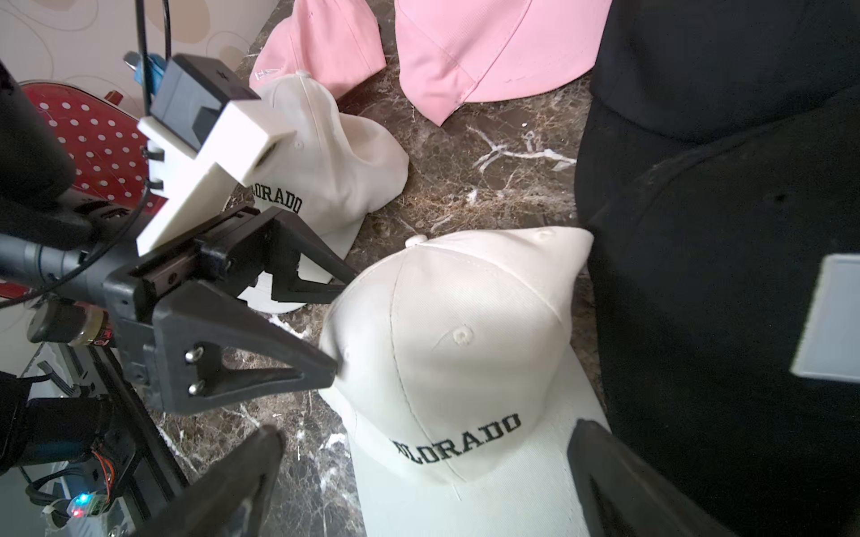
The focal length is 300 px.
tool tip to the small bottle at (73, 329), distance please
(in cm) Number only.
42.4
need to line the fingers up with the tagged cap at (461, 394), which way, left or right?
right
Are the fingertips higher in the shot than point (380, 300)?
no
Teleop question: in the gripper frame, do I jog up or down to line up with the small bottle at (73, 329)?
down
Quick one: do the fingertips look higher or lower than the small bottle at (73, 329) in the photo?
lower
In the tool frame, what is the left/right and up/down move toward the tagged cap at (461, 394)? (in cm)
right 1.4, down 2.0
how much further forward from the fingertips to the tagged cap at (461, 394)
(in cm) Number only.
3.4
